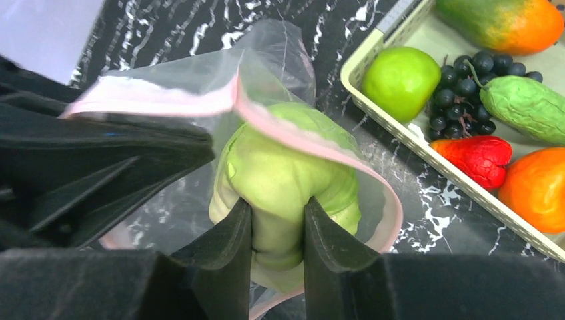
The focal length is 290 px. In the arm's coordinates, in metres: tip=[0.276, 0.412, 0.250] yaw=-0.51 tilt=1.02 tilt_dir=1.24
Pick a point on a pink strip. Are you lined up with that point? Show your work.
Pink strip: at (320, 143)
Spot straight below the gripper: (279, 199)
Offset right in the image ≈ 0.023 m
Offset up in the image ≈ 0.026 m
Image right, in the arm's axes = (cos(yaw), sin(yaw)) = (cos(-0.51), sin(-0.51)) = (0.873, -0.488)
Image up, in the arm's axes = (-sin(yaw), cos(yaw)) = (0.488, 0.873)
Move = offset right * image right + offset up * image up = 0.023 * (0.873, -0.488) + 0.026 * (0.488, 0.873) = (0.033, 0.011) m
Goal = tip + move = (0.276, 0.412) + (0.033, 0.011) = (0.309, 0.423) m
Length of the move = sqrt(0.033^2 + 0.011^2) = 0.035 m
Lined up (within 0.02 m)? 0.035 >= 0.02, so no
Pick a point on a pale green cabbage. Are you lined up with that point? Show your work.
Pale green cabbage: at (286, 173)
Spot straight below the gripper: (279, 199)
Offset right in the image ≈ 0.010 m
Offset up in the image ≈ 0.011 m
Image right, in the arm's axes = (cos(yaw), sin(yaw)) = (cos(-0.51), sin(-0.51)) = (0.873, -0.488)
Image up, in the arm's axes = (-sin(yaw), cos(yaw)) = (0.488, 0.873)
Move = offset right * image right + offset up * image up = 0.010 * (0.873, -0.488) + 0.011 * (0.488, 0.873) = (0.014, 0.005) m
Goal = tip + move = (0.276, 0.412) + (0.014, 0.005) = (0.290, 0.417) m
Length of the move = sqrt(0.014^2 + 0.005^2) = 0.015 m
Lined up (within 0.02 m)? 0.015 < 0.02, so yes
